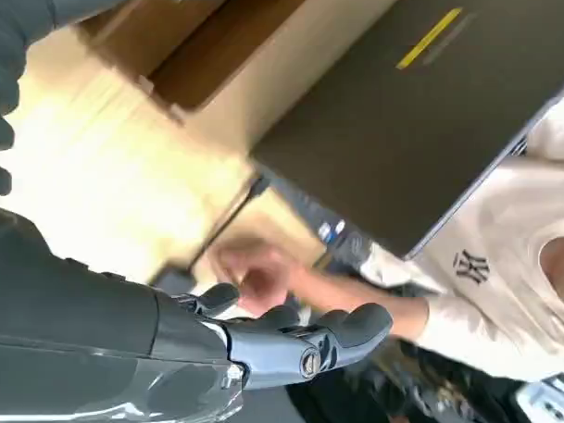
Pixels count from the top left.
How far away does the surface at column 138, row 150 sit from the point where this was shot? Round it. 37 cm
How far away does the surface at column 516, row 109 sit from the point where this was shot? Round it. 25 cm
How far away does the surface at column 250, row 25 sit from the point where this was shot? Round it. 24 cm
How far away does the surface at column 312, row 258 sit from the point where this was shot? Round it. 65 cm
How far away does the surface at column 58, row 143 sit from the point where this was shot? Round it. 32 cm
